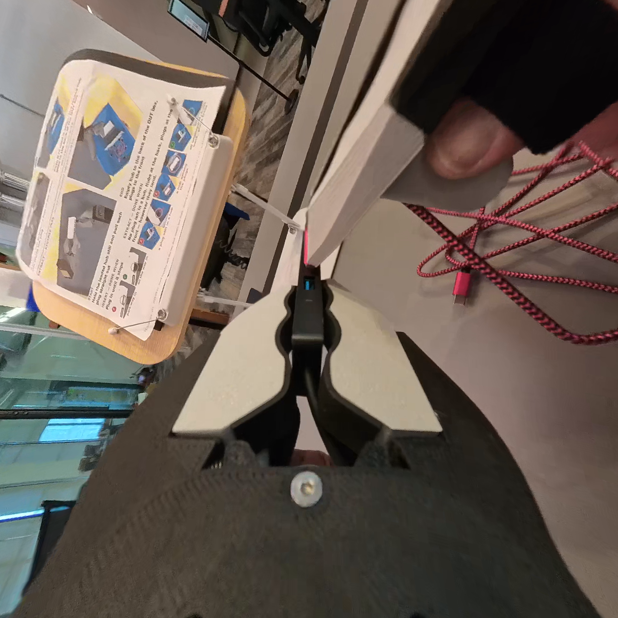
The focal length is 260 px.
The z-distance from the camera to the surface at (316,79) is 550 mm.
In the comparison between the surface at (214,68) and the surface at (247,360), the closer to the camera is the surface at (247,360).
The surface at (212,148) lies at roughly 262 mm from the camera.
In this image, the depth of the surface at (229,90) is roughly 274 mm.
The surface at (47,377) is at a depth of 4299 mm.
In camera coordinates, the surface at (71,394) has a depth of 4571 mm.
